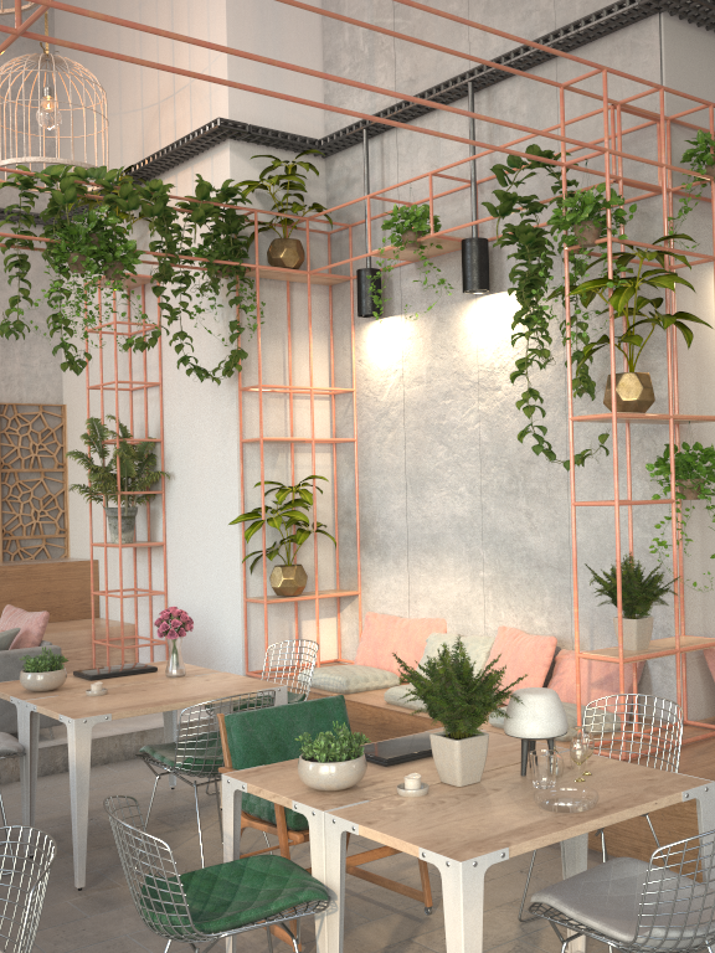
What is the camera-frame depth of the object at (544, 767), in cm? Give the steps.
Opposite edges: (544, 749), (544, 789)
Physical span parallel to the image plane ≈ 14.4 cm
Span in pixels = 789 - 749 = 40 px
Focal length ≈ 1100 px
Depth = focal length · physical span / span in pixels = 1100 · 14.4 / 40 = 396.0 cm
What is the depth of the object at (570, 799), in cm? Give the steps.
Opposite edges: (535, 798), (598, 798)
Physical span parallel to the image plane ≈ 21.0 cm
Span in pixels = 598 - 535 = 63 px
Depth = focal length · physical span / span in pixels = 1100 · 21.0 / 63 = 366.7 cm
